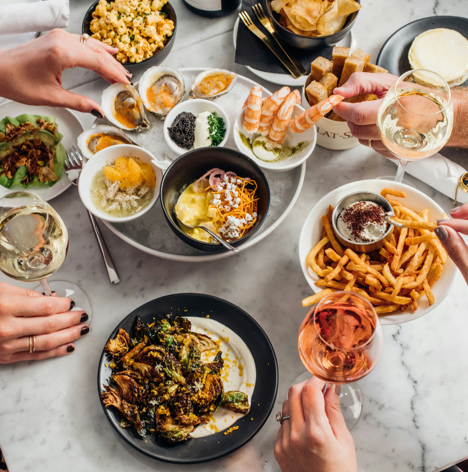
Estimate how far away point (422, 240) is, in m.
0.74
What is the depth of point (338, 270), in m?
0.76
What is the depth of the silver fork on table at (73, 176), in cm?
84.7
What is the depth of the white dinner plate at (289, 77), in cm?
89.2
